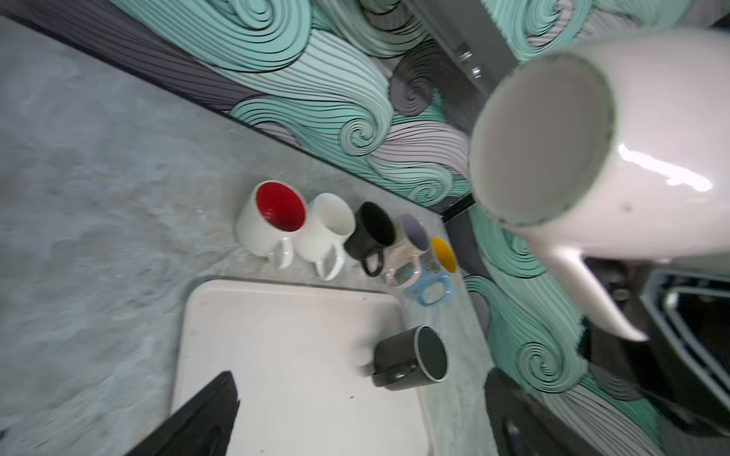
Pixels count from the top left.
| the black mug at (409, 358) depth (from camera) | 0.383 m. |
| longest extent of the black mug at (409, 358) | 0.120 m. |
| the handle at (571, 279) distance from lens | 0.096 m. |
